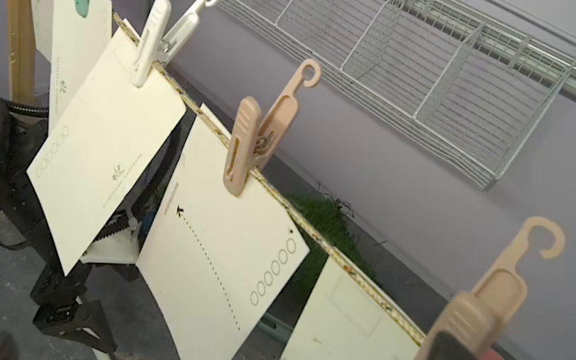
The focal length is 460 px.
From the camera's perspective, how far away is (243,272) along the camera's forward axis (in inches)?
10.31

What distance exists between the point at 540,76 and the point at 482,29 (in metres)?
0.084

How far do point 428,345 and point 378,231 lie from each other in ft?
2.228

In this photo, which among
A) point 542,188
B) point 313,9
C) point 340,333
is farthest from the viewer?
point 313,9

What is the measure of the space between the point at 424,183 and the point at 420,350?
60.8cm

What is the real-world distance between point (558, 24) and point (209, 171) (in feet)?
1.662

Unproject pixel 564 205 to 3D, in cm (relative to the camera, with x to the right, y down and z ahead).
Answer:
(35.4, 2.4, 67.5)

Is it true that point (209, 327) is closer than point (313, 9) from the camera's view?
Yes

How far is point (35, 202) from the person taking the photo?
1.270 ft

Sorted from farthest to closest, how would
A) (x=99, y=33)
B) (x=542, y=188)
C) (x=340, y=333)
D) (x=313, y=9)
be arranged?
(x=313, y=9)
(x=542, y=188)
(x=99, y=33)
(x=340, y=333)

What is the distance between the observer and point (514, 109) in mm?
646

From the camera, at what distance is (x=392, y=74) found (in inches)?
28.63

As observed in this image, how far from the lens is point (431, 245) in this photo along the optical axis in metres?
0.816

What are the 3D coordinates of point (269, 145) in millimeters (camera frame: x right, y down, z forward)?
(-11, -18, 238)

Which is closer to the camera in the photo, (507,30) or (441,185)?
(507,30)

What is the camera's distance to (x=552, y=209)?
0.685 metres

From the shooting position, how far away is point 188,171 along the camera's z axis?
279mm

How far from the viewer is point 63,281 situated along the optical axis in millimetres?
433

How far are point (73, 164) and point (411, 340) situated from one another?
25.1 cm

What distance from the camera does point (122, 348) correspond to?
0.596m

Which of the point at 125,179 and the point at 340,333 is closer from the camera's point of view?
the point at 340,333

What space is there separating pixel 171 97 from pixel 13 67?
0.335 m

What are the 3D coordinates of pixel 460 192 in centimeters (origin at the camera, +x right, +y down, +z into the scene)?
(25.3, 1.1, 75.2)
